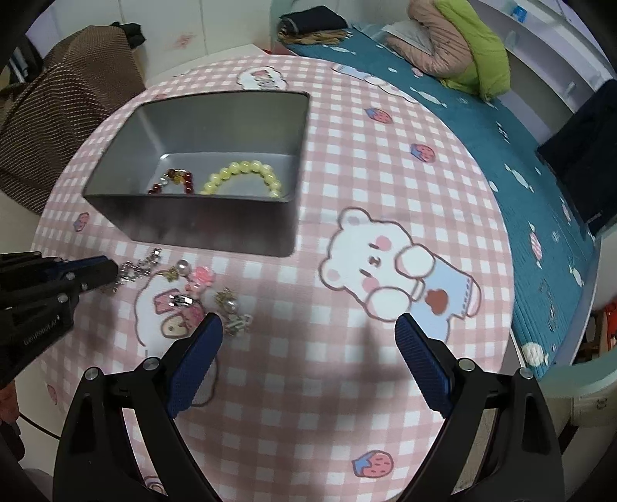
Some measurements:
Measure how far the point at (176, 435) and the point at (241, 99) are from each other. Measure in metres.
0.18 metres.

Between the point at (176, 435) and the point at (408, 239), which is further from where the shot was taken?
The point at (408, 239).

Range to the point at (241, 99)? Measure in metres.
0.14 metres.

